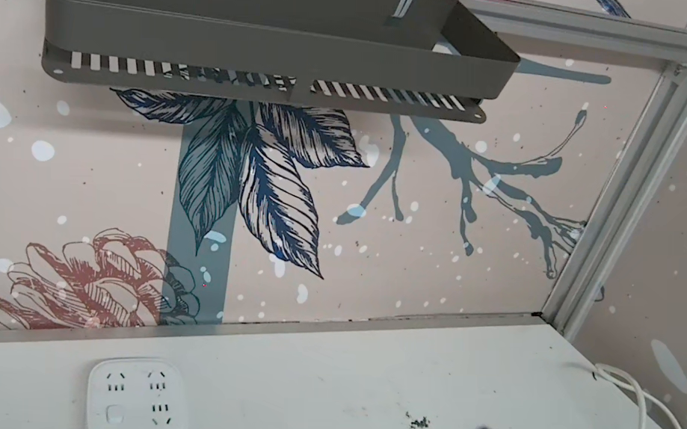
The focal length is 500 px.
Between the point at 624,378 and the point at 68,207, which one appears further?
the point at 624,378

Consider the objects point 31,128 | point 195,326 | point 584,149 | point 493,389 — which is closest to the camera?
point 31,128

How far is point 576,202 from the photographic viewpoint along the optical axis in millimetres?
869

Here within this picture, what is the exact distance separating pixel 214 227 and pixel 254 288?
112 mm

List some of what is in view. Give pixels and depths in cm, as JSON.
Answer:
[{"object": "square white socket block", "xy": [136, 407], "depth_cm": 47.2}, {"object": "black shelf", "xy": [270, 39], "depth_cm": 36.2}]

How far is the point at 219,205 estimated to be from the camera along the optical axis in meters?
0.610

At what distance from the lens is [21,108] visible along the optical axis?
0.448 meters

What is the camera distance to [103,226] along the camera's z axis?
549 millimetres

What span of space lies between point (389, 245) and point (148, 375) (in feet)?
1.257

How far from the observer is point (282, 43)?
0.367m

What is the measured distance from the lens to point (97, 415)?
451mm

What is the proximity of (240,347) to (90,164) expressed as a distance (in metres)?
0.281

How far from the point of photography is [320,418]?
1.926 ft

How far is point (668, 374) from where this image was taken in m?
0.840

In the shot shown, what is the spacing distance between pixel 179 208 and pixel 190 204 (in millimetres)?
13

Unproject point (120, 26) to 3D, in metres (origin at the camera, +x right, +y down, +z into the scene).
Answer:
(-0.149, -0.119, 0.308)

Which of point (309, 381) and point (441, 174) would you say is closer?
point (309, 381)

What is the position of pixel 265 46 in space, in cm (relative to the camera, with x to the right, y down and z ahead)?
(-5.9, -11.7, 36.4)
